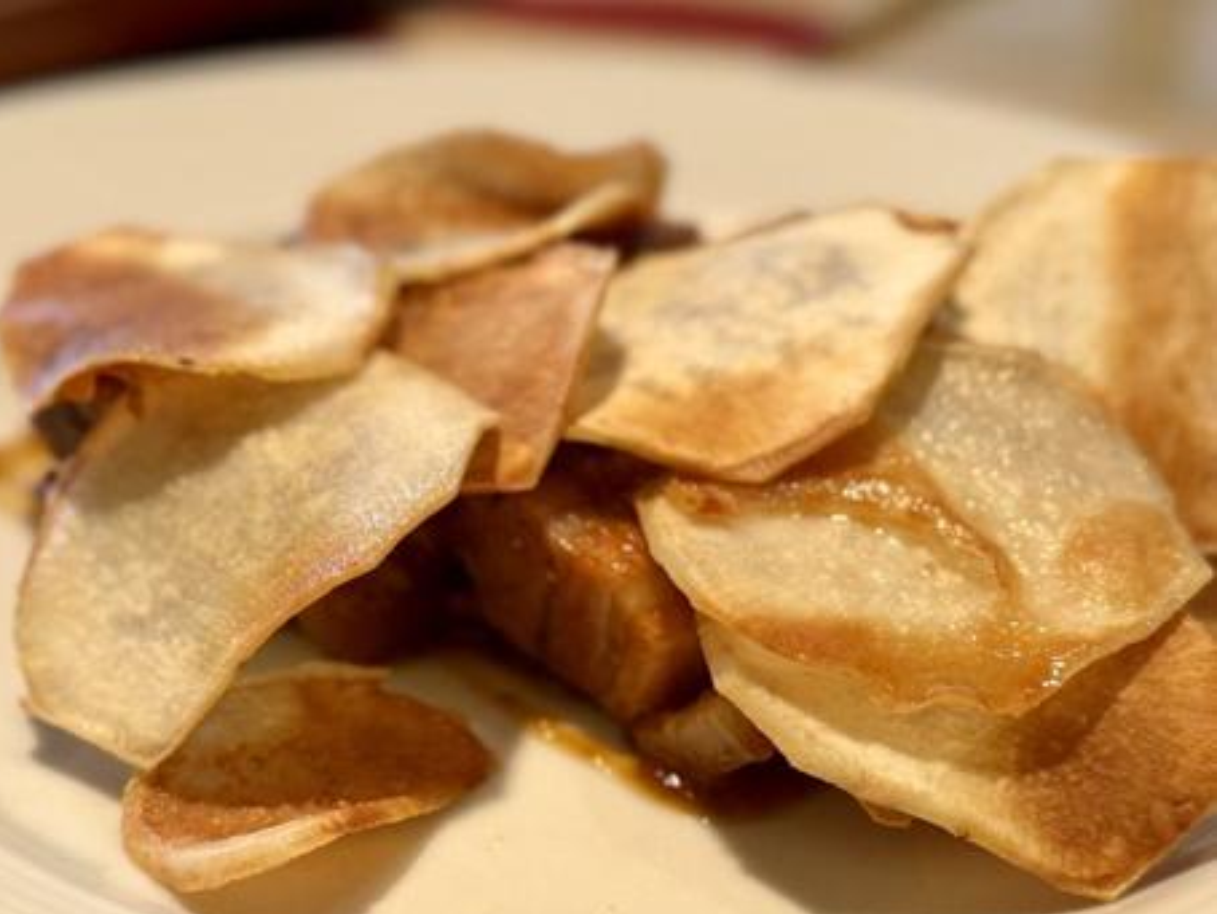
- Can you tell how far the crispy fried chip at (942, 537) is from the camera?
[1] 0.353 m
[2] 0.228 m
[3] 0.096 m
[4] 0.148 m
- [1] 0.353 m
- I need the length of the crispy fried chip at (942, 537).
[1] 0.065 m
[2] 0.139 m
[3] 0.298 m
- [1] 0.065 m
